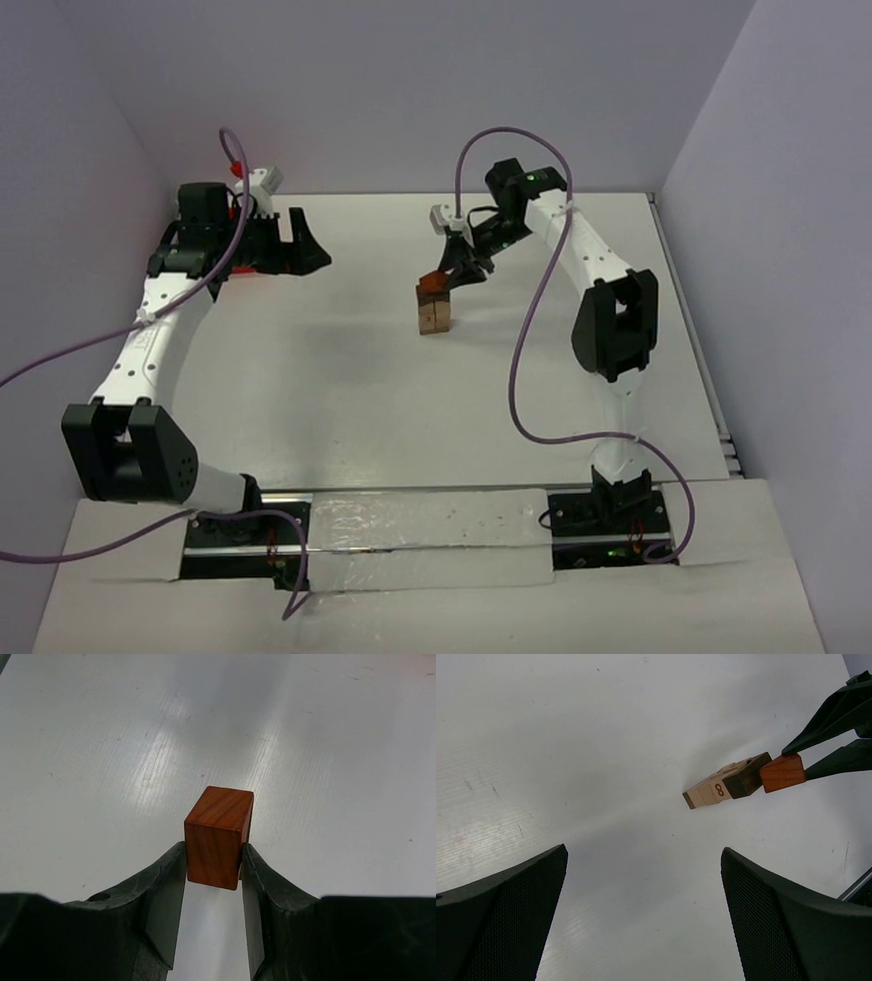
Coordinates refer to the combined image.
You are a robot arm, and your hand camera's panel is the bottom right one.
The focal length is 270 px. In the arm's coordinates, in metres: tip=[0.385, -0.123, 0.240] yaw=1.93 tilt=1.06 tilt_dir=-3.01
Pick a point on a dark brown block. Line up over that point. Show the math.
Dark brown block: pixel (746, 776)
Spot straight below the gripper: (585, 853)
Gap right in the picture ≈ 0.159 m
Gap up in the picture ≈ 0.088 m
Picture right, in the arm's axes = (cos(yaw), sin(yaw)) = (cos(1.93), sin(1.93)) = (-0.352, 0.936)
Picture up, in the arm's axes = (-sin(yaw), cos(yaw)) = (-0.936, -0.352)
Move = gap right × picture right + gap up × picture up = 0.159 × (-0.352, 0.936) + 0.088 × (-0.936, -0.352) = (-0.138, 0.118) m
Goal = tip + move = (0.385, -0.123) + (-0.138, 0.118) = (0.247, -0.005) m
Distance to move = √((-0.138)² + 0.118²) = 0.182 m
Lined up to begin with (within 0.02 m)? 0.182 ≥ 0.02, so no
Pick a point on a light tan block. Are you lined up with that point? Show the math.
Light tan block: pixel (708, 792)
Spot straight below the gripper: (585, 853)
Gap right in the picture ≈ 0.153 m
Gap up in the picture ≈ 0.084 m
Picture right, in the arm's axes = (cos(yaw), sin(yaw)) = (cos(1.93), sin(1.93)) = (-0.352, 0.936)
Picture up, in the arm's axes = (-sin(yaw), cos(yaw)) = (-0.936, -0.352)
Move = gap right × picture right + gap up × picture up = 0.153 × (-0.352, 0.936) + 0.084 × (-0.936, -0.352) = (-0.132, 0.114) m
Goal = tip + move = (0.385, -0.123) + (-0.132, 0.114) = (0.253, -0.009) m
Distance to move = √((-0.132)² + 0.114²) = 0.174 m
Lined up (within 0.02 m)? 0.174 ≥ 0.02, so no
